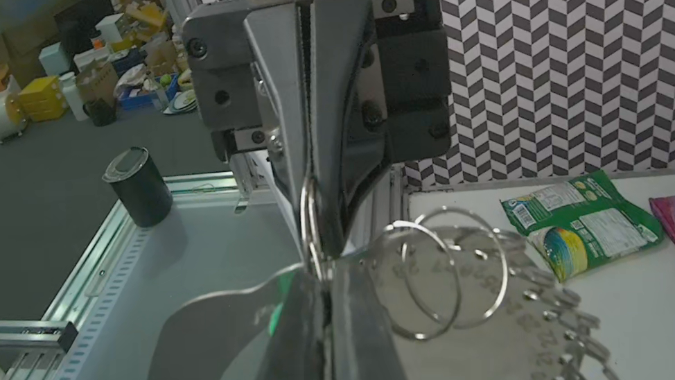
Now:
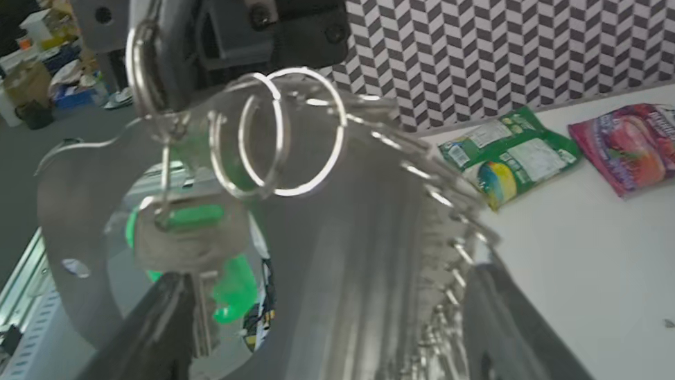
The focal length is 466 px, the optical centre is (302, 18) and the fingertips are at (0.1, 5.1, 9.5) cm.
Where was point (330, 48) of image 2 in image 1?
[433, 143]
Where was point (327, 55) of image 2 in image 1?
[430, 150]
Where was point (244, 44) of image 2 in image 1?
[356, 143]
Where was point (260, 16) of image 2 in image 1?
[373, 115]
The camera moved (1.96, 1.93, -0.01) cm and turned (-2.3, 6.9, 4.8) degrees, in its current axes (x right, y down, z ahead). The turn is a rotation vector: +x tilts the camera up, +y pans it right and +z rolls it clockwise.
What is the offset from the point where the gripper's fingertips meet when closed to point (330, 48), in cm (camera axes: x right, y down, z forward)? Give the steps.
Same point in image 1: (433, 143)
Lens distortion: small, but non-square pixels can throw off triangulation
Depth by eye ≈ 17.5 cm
Right of the camera = (x − centre x) × depth ÷ focal length = (330 − 302) × 17.5 ÷ 466 = 1.1 cm
Down from the camera = (y − centre y) × depth ÷ focal length = (48 − 18) × 17.5 ÷ 466 = 1.1 cm
Offset = (right, down, depth) − fingertips = (1.1, 1.1, 17.5) − (0.1, 5.1, 9.5) = (1.0, -4.0, 8.0) cm
If I closed now, would that point be between the fingertips? no
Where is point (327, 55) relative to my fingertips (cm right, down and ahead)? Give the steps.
Same point in image 1: (430, 150)
Lens distortion: small, but non-square pixels can throw off triangulation
Depth by eye ≈ 17.5 cm
Right of the camera = (x − centre x) × depth ÷ focal length = (327 − 302) × 17.5 ÷ 466 = 0.9 cm
Down from the camera = (y − centre y) × depth ÷ focal length = (55 − 18) × 17.5 ÷ 466 = 1.4 cm
Offset = (right, down, depth) − fingertips = (0.9, 1.4, 17.5) − (0.1, 5.1, 9.5) = (0.8, -3.7, 8.0) cm
If I closed now, would that point be between the fingertips? no
